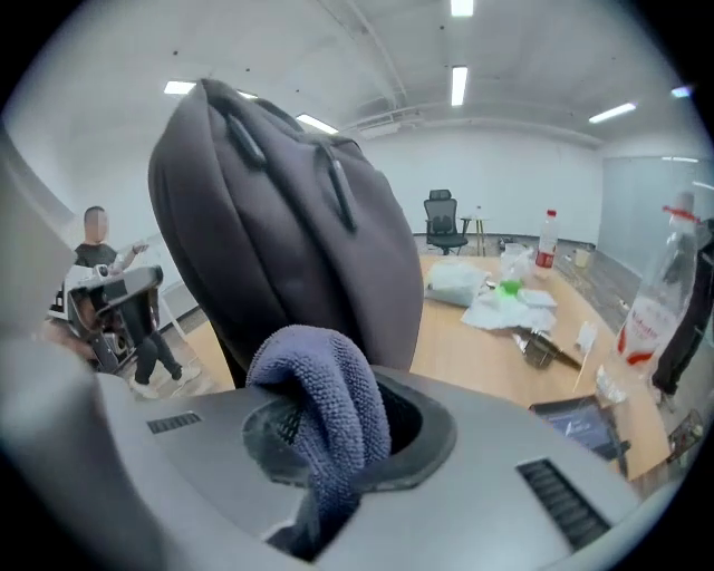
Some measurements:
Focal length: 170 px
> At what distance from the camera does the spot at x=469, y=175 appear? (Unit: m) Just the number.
3.197
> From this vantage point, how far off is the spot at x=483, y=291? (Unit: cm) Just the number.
40.8
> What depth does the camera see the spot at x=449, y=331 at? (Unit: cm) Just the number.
33.0
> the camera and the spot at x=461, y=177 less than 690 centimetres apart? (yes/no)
Yes.
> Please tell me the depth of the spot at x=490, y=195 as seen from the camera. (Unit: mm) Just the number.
3156
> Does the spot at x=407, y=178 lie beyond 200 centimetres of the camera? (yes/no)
Yes.
